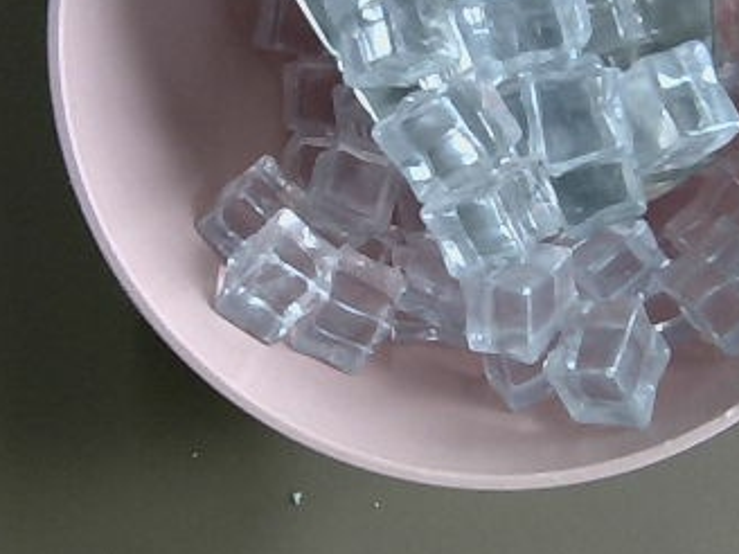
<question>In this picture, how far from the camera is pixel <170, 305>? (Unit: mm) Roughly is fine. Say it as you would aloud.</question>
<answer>two hundred forty-six millimetres</answer>
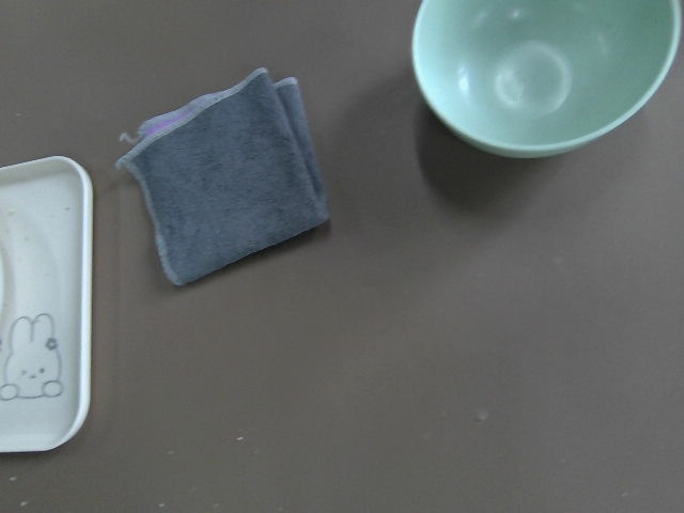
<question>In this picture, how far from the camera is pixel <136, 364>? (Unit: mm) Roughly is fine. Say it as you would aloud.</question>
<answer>three hundred forty-eight millimetres</answer>
